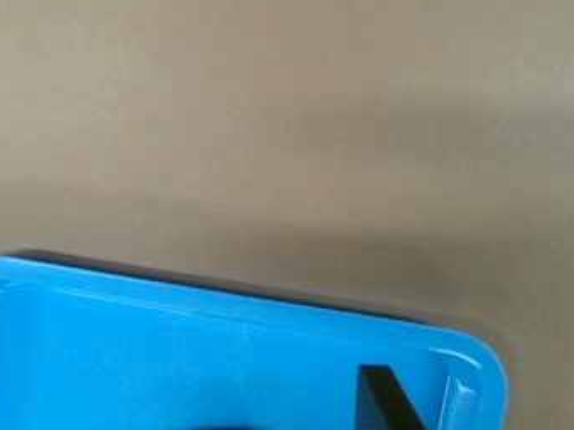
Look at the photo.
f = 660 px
Query: Before grasping the blue tray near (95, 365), does the gripper need to go left? Yes or no?
Result: yes
Query: Teleop check — nudging the hand 0.1 m forward, would it still be short of the blue tray? Yes or no?
Result: yes
